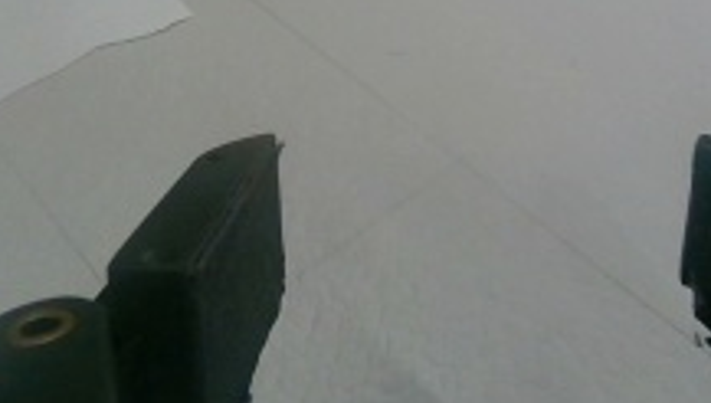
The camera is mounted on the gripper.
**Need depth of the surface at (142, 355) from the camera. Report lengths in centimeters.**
7.2

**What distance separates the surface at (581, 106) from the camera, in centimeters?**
21.1

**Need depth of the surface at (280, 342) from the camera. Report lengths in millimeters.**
162

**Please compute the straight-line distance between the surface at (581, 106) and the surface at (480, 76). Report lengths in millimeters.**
33

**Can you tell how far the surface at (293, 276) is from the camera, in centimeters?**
17.2

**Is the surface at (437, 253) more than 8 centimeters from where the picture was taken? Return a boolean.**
True

